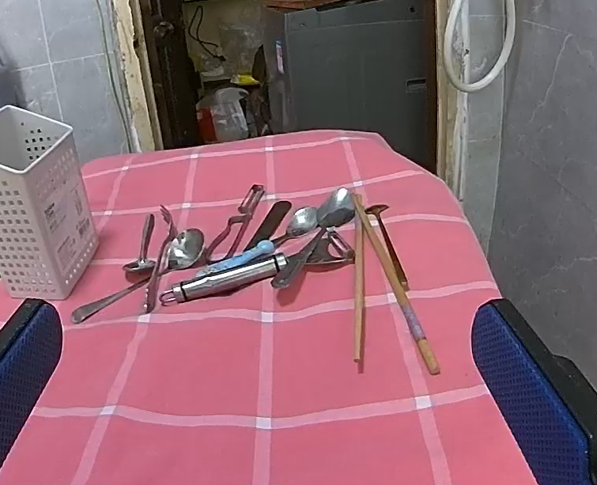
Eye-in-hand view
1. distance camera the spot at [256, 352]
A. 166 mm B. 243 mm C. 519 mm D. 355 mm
D.
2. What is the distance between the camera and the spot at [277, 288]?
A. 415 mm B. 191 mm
A.
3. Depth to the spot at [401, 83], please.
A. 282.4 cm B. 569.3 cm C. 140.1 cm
C.
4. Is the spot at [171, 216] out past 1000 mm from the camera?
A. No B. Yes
A.
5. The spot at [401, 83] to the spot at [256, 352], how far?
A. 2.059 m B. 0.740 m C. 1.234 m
C.
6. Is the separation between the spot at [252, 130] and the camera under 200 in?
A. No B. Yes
B.
